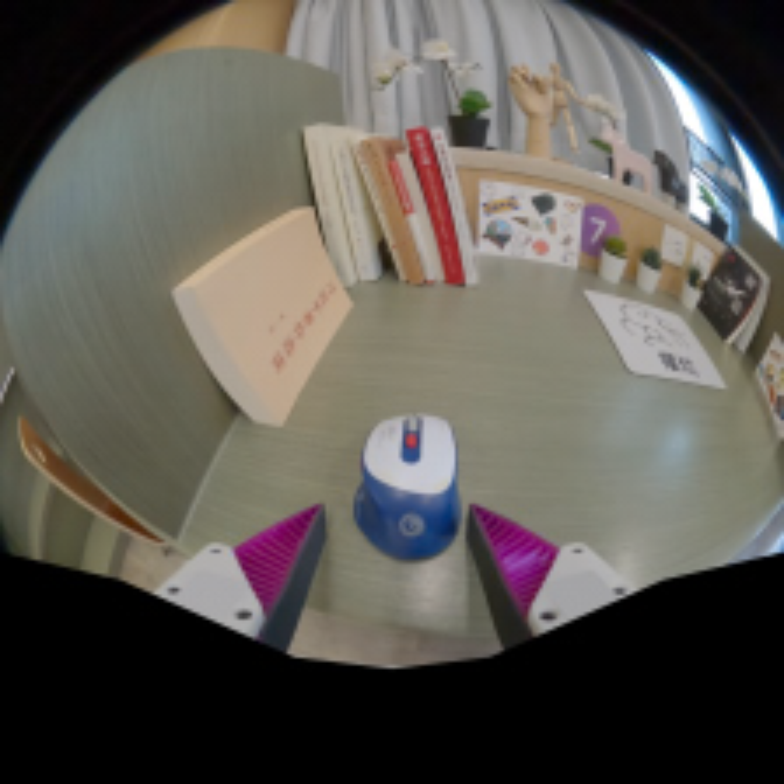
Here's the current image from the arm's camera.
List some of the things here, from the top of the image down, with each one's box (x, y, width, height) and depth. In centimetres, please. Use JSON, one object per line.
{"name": "red book", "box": [406, 126, 60, 158], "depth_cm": 29.6}
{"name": "white book", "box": [430, 126, 50, 158], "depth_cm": 31.4}
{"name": "white book", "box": [304, 126, 53, 161], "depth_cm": 28.8}
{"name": "white book", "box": [332, 126, 50, 154], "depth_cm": 37.9}
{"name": "tan book", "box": [357, 136, 70, 148], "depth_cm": 30.3}
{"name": "white book", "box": [396, 150, 48, 134], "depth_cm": 38.8}
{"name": "sticker sheet", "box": [476, 182, 108, 88], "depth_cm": 47.5}
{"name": "beige book", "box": [172, 206, 182, 221], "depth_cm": 25.1}
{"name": "small potted plant", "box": [598, 234, 28, 50], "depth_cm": 42.1}
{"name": "blue and white mouse", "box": [354, 413, 108, 147], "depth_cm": 17.2}

